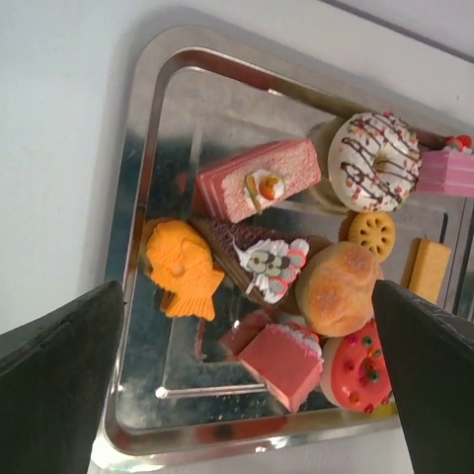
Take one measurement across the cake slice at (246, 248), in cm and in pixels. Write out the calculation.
True size ≈ 3.5 cm
Edges: (237, 285), (252, 226)
Size in the image = sqrt((252 - 237)^2 + (285 - 226)^2) = 61 px
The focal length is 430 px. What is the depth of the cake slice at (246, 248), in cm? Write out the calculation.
Distance = focal length * true size / size in the image = 430 * 3.5 / 61 = 24.7 cm
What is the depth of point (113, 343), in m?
0.137
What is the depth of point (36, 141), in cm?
20.7
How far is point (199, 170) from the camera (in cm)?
25.1
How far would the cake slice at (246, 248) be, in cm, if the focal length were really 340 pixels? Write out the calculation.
Distance = focal length * true size / size in the image = 340 * 3.5 / 61 = 19.5 cm
